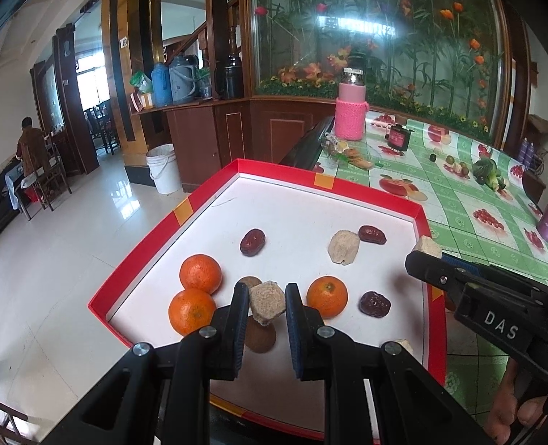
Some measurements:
Prompt: Straight-line distance, the spot at pixel x=381, y=291 to the spot at pixel x=362, y=103 in meters?
Response: 0.46 meters.

Prompt: I need the actual distance from the spot at pixel x=365, y=211 to the spot at pixel x=266, y=157, not the on-screen one. Answer in meters.
Response: 1.37 meters.

Prompt: I want to know how far the spot at pixel x=332, y=113 is from the camera. Answer in meters.
Response: 1.21 meters.

Prompt: In three-dimensional space, how far apart are the spot at pixel x=332, y=113 and the spot at pixel x=240, y=132 in meters?
Response: 0.63 meters.

Prompt: Tell me how far into the scene the spot at pixel x=240, y=132 sits, measured from the camera. Answer in meters.
Response: 1.43 meters.

Prompt: Which one is farther, camera-wise: the spot at pixel x=381, y=291 or the spot at pixel x=362, y=103?
Response: The spot at pixel x=362, y=103.

Prompt: Who is nearer to the camera, the spot at pixel x=266, y=157 or the spot at pixel x=365, y=211?
Response: The spot at pixel x=365, y=211.

Prompt: Where along the depth axis is the spot at pixel x=134, y=149, counting from the camera in meters?
Response: 1.72 meters.

